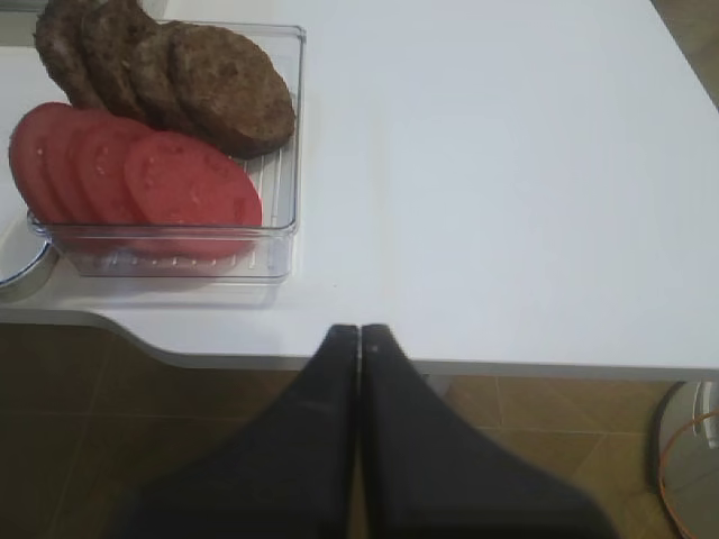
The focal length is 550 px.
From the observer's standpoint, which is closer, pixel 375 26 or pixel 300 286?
pixel 300 286

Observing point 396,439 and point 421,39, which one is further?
point 421,39

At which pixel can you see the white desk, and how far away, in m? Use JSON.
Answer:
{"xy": [506, 168], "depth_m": 0.392}

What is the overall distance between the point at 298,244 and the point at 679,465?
108.0 cm

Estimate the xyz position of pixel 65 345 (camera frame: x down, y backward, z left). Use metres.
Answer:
(0.200, -1.189, 0.639)

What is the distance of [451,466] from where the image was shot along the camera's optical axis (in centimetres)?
6.3

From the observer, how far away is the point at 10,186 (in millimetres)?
345

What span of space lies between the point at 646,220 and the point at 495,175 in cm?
10.3

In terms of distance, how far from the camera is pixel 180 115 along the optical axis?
33.3cm

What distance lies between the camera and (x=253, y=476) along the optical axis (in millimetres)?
60

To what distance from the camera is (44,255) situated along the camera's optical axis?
0.292 m

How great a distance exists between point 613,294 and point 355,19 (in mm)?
325

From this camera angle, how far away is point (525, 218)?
364 mm

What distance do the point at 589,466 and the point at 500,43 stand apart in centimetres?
94.6

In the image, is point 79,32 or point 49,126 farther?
point 79,32

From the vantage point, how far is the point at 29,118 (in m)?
0.280

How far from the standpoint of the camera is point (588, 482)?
1.102 meters

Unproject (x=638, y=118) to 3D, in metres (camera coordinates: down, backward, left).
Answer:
(-0.106, -0.438, -0.219)
